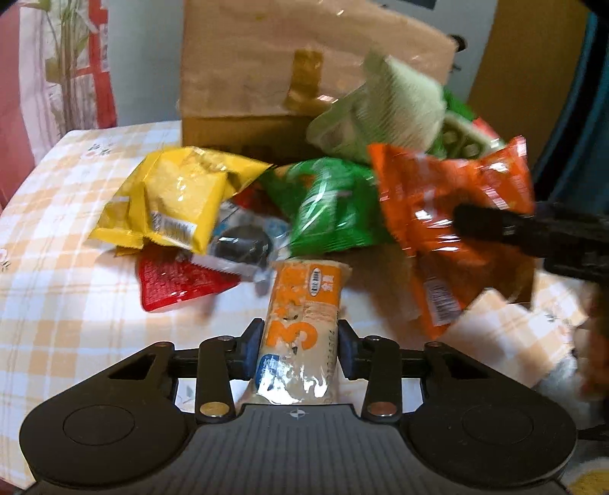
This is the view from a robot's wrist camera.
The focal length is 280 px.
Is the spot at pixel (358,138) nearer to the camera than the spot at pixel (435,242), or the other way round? the spot at pixel (435,242)
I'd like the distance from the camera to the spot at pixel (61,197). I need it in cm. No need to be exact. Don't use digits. twenty-five centimetres
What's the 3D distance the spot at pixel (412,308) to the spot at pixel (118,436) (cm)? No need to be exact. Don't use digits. twenty-one centimetres
